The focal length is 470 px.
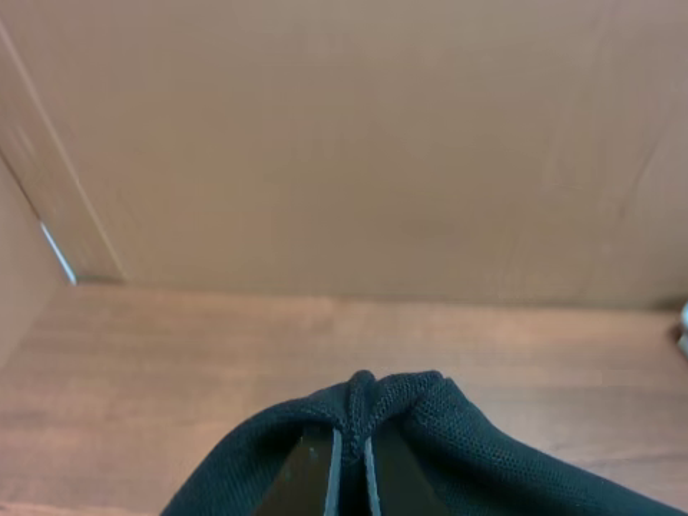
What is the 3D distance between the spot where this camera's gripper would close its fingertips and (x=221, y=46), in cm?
53.4

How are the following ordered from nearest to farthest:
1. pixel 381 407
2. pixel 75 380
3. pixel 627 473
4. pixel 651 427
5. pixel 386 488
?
pixel 386 488 < pixel 381 407 < pixel 627 473 < pixel 651 427 < pixel 75 380

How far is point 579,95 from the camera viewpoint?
0.548m

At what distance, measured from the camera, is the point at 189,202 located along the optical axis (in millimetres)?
697

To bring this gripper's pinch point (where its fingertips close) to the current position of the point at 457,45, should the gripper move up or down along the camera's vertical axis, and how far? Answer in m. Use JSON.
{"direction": "up", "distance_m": 0.272}

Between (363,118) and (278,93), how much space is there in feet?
0.352

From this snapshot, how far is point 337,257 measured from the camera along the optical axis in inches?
29.82

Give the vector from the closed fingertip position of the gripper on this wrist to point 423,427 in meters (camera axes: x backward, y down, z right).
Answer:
(-0.001, 0.001, 0.015)

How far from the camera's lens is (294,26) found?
0.511 meters

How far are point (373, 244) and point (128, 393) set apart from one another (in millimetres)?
427

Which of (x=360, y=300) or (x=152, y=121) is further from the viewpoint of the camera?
(x=360, y=300)

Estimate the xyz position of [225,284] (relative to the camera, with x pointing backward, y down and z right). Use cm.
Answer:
(-82.1, 4.6, -20.6)

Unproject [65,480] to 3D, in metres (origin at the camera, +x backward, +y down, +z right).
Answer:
(-0.596, 0.284, -0.356)

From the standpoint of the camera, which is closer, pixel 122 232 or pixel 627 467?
pixel 627 467

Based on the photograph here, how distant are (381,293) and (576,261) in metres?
0.322

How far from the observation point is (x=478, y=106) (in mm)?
564

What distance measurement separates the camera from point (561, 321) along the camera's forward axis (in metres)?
0.785

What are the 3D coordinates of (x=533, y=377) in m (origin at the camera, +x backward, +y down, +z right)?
(-0.705, 0.184, 0.292)

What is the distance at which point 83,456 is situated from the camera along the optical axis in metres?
0.619

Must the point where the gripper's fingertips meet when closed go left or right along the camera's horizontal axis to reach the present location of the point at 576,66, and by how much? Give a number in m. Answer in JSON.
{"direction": "right", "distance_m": 0.266}

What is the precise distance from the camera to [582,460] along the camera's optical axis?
61.0 cm

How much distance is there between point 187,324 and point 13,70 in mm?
421

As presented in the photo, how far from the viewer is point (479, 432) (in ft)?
0.318

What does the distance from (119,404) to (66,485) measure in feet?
0.380

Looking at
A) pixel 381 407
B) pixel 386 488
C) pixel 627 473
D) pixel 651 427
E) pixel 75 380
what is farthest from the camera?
pixel 75 380

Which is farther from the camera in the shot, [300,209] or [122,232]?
[122,232]

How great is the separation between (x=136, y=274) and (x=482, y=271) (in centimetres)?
59.2
